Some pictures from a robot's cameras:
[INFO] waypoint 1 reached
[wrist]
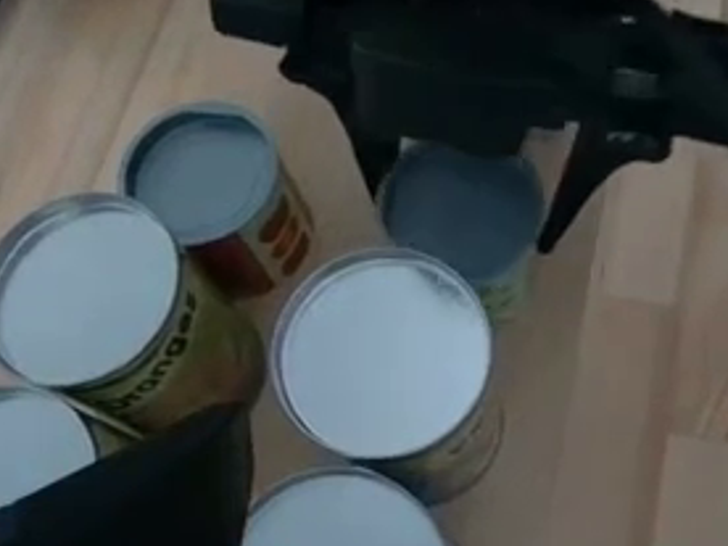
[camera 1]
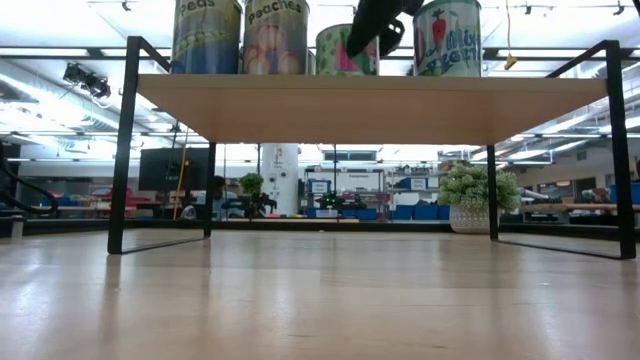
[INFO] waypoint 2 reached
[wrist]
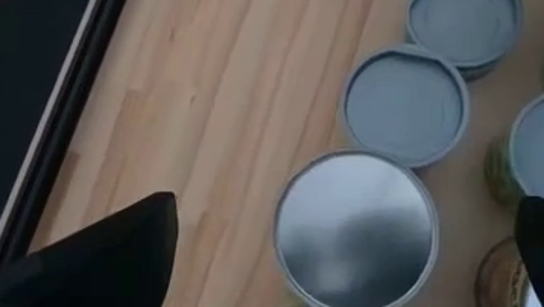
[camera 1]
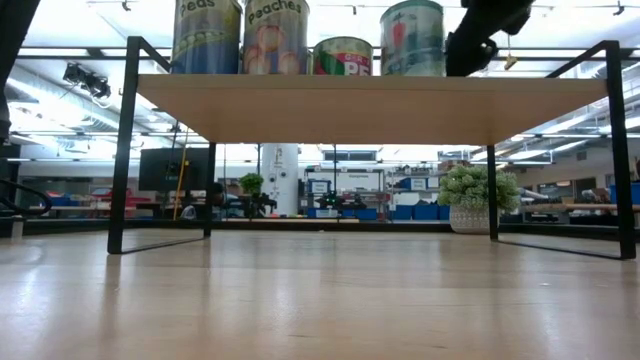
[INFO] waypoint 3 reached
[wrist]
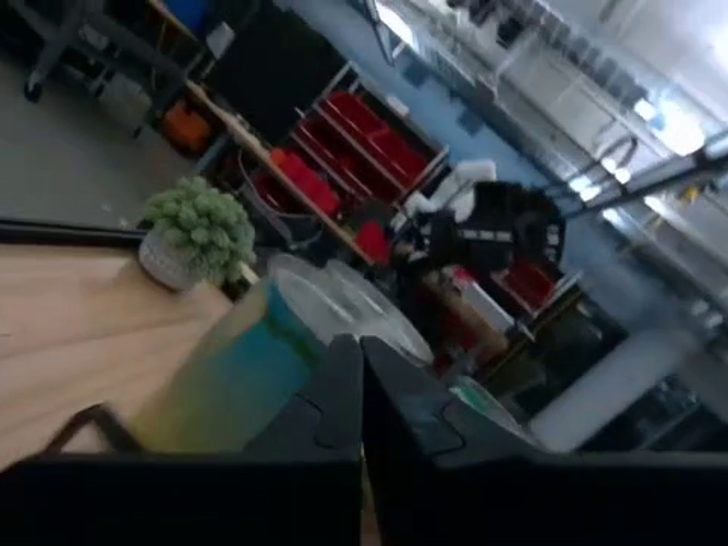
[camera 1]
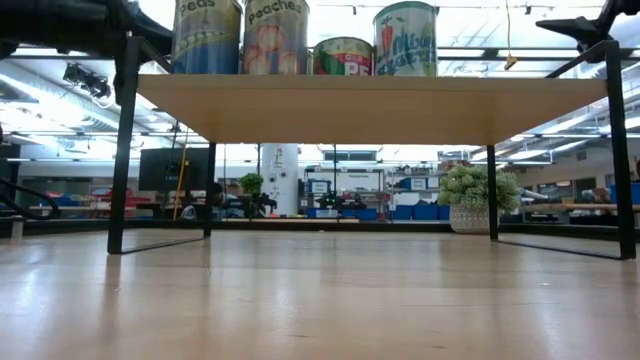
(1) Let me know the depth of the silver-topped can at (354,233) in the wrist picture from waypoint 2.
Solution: 20.0 cm
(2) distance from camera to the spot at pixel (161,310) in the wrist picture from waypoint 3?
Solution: 57.8 cm
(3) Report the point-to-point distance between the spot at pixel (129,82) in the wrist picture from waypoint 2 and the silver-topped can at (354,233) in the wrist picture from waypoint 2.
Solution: 36.4 cm
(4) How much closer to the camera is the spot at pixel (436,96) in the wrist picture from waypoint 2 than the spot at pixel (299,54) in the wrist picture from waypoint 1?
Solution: 4.3 cm
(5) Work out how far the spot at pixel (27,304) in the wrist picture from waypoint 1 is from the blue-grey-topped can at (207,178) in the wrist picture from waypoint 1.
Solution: 8.7 cm
